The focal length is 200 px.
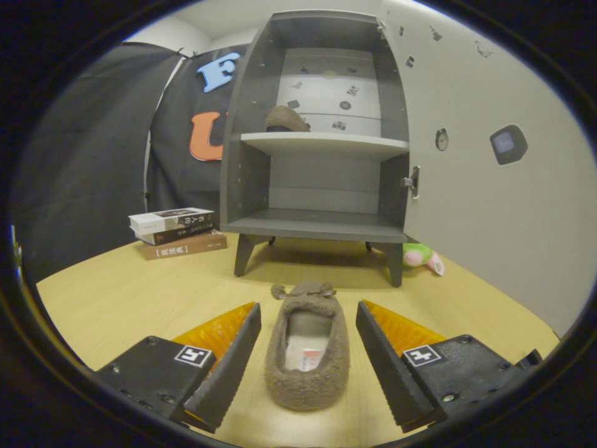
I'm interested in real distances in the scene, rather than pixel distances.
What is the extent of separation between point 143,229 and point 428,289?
732mm

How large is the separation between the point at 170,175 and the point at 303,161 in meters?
0.648

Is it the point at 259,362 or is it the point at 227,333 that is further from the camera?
the point at 259,362

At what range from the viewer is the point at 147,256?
0.469 metres

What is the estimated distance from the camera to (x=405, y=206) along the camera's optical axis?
37.4cm

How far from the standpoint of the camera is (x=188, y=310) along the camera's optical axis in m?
0.284

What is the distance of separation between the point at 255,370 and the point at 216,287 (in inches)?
9.32

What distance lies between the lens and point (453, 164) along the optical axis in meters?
0.187

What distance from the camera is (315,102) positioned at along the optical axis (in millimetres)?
555

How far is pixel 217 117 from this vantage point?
756 mm

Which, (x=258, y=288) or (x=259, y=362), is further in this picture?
(x=258, y=288)

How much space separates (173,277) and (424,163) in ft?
1.840

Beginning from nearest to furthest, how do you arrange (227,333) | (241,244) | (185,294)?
(227,333) → (185,294) → (241,244)

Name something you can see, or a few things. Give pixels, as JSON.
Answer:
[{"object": "slipper", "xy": [308, 373]}]

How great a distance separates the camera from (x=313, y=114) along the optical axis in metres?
0.562

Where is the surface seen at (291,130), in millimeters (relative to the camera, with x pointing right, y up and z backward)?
(-16, 228, -390)

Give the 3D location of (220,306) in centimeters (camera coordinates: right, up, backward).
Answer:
(-13.8, -16.3, -31.1)

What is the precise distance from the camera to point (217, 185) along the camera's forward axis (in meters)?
0.799
